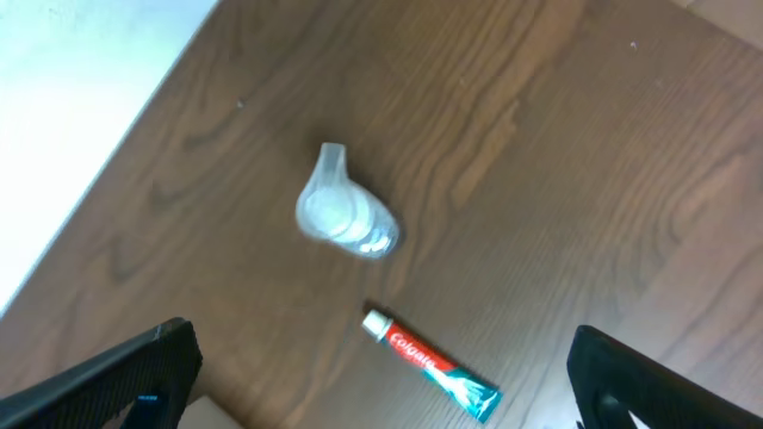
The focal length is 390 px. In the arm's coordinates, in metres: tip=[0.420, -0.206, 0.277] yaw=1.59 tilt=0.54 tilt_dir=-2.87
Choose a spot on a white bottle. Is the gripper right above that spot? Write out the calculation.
White bottle: pixel (346, 218)
Where the gripper would land: (422, 276)
Gap right in the picture ≈ -0.041 m
Gap up in the picture ≈ 0.044 m
Picture right, in the arm's axes = (cos(yaw), sin(yaw)) = (cos(1.59), sin(1.59)) = (-0.019, 1.000)
Picture up, in the arm's axes = (-sin(yaw), cos(yaw)) = (-1.000, -0.019)
Move = gap right × picture right + gap up × picture up = -0.041 × (-0.019, 1.000) + 0.044 × (-1.000, -0.019) = (-0.043, -0.042) m
Goal = tip + move = (0.420, -0.206) + (-0.043, -0.042) = (0.377, -0.248) m
Distance to move = √((-0.043)² + (-0.042)²) = 0.060 m
Lined up (within 0.02 m)? 0.060 ≥ 0.02, so no
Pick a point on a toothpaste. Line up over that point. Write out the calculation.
Toothpaste: pixel (475, 393)
Where the gripper would land: (422, 276)
Gap right in the picture ≈ 0.048 m
Gap up in the picture ≈ -0.107 m
Picture right, in the arm's axes = (cos(yaw), sin(yaw)) = (cos(1.59), sin(1.59)) = (-0.019, 1.000)
Picture up, in the arm's axes = (-sin(yaw), cos(yaw)) = (-1.000, -0.019)
Move = gap right × picture right + gap up × picture up = 0.048 × (-0.019, 1.000) + (-0.107) × (-1.000, -0.019) = (0.106, 0.050) m
Goal = tip + move = (0.420, -0.206) + (0.106, 0.050) = (0.526, -0.156) m
Distance to move = √(0.106² + 0.050²) = 0.117 m
Lined up already (within 0.02 m)? 0.117 ≥ 0.02, so no
